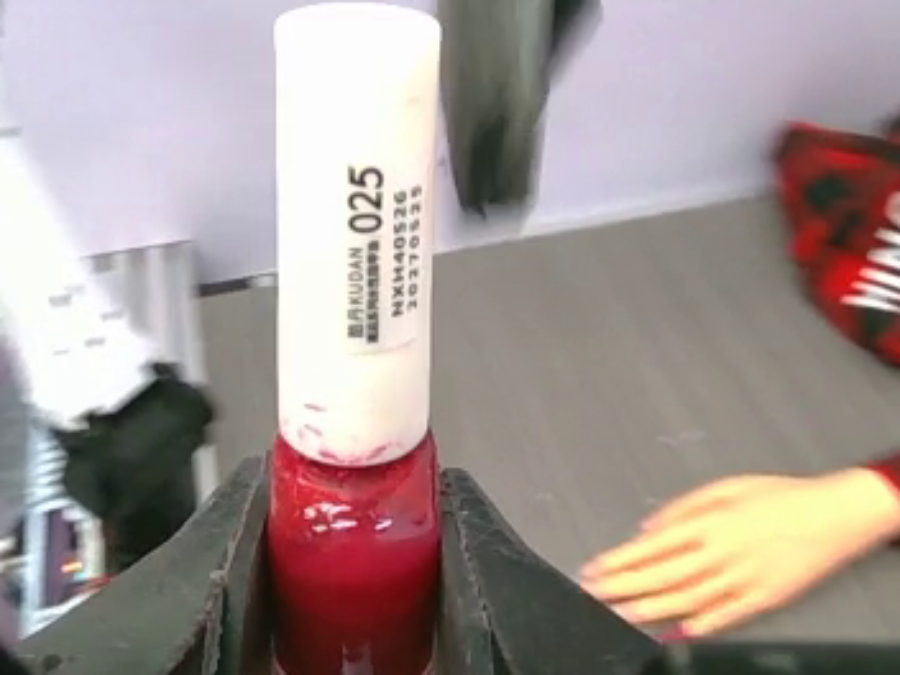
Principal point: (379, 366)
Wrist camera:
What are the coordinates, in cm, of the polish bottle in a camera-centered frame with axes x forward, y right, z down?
(10.4, -0.2, 1.0)
